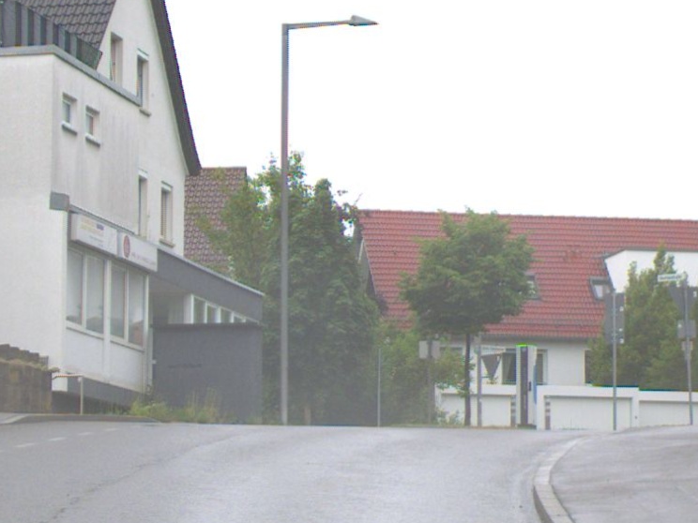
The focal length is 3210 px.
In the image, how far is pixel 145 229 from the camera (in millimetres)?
62423

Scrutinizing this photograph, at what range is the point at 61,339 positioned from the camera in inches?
2336

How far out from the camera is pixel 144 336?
2463 inches

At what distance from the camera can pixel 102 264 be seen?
60.1m

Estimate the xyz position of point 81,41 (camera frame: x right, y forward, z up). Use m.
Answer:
(-5.27, 63.25, 4.30)

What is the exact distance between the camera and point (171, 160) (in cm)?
7087

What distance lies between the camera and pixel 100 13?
67.9m

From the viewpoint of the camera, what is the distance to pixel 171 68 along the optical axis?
234ft

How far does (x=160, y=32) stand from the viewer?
70.1 metres

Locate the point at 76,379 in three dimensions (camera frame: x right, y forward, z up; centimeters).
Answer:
(-432, 5087, -186)

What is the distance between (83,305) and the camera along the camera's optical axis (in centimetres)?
5938

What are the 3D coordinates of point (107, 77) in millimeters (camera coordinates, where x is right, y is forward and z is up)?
(-4609, 61342, 3489)
